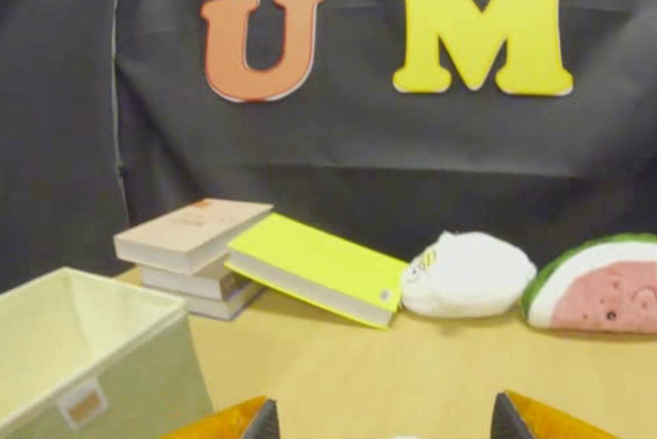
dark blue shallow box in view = False.
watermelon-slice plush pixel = 626,285
